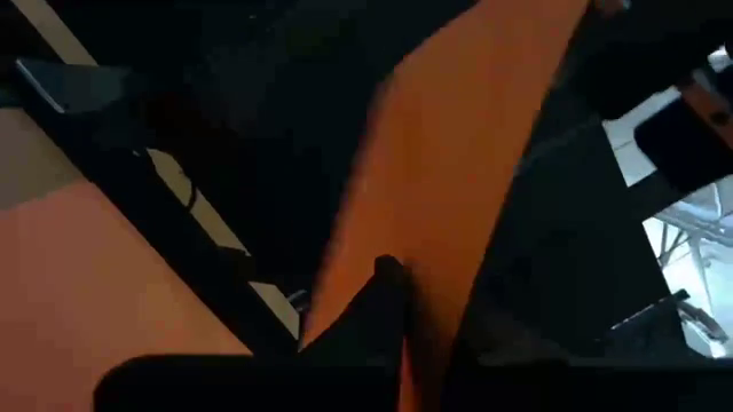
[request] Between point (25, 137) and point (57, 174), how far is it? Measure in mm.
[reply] around 37 millimetres
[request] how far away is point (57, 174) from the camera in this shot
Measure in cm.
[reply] around 32 centimetres
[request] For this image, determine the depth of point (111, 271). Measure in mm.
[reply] around 317 millimetres
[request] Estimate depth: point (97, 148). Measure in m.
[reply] around 0.35 metres
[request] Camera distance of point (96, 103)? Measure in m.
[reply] around 0.35 metres
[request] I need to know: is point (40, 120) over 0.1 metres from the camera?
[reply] yes
